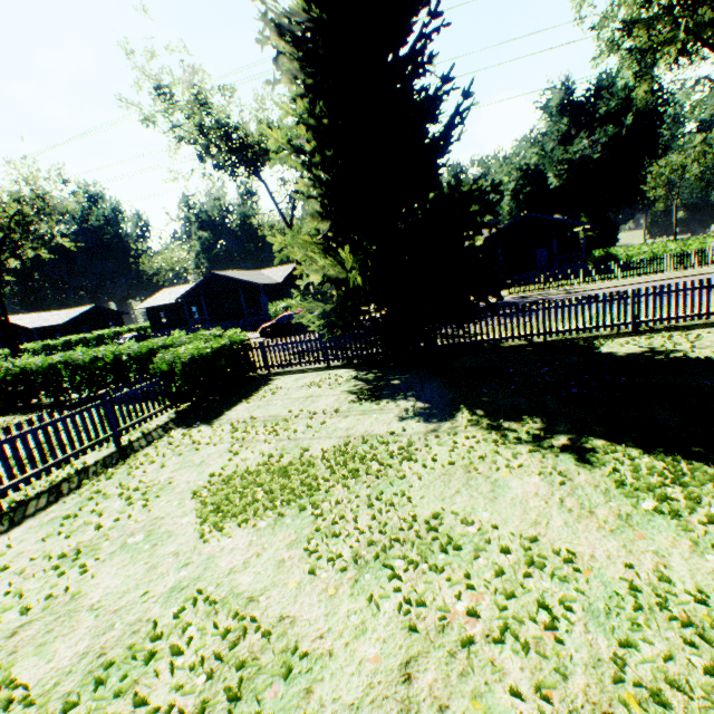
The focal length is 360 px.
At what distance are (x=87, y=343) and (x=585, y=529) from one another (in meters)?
62.5

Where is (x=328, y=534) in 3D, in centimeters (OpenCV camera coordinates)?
(-34, 213, 427)

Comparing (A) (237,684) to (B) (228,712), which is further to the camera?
(A) (237,684)

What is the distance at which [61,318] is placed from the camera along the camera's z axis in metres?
56.5

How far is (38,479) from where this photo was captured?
275 inches

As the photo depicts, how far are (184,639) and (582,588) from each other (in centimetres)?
355

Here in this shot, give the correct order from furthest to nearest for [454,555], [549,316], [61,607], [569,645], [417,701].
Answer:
[549,316], [61,607], [454,555], [569,645], [417,701]

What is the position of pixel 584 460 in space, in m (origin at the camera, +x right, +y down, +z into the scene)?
(3.05, 1.39, 4.80)

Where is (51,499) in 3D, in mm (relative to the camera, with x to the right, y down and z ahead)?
(-5522, 2574, 6461)

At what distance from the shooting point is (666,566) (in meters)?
3.13

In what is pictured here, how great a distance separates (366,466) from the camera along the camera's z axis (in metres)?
5.59

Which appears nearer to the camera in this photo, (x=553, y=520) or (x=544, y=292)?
(x=553, y=520)

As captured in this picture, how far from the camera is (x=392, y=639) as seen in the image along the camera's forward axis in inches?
114

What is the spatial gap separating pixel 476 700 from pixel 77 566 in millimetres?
4812

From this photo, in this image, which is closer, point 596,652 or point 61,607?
point 596,652

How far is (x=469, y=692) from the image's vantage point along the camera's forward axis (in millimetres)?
2461

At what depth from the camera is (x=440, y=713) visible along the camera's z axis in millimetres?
2371

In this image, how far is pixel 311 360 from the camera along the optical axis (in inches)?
540

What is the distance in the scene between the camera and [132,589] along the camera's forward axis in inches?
155

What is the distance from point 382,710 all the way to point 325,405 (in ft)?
22.2

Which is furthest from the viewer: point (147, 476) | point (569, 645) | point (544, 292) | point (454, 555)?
point (544, 292)

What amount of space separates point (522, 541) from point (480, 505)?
0.77 m

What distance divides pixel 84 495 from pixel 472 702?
6.91 m
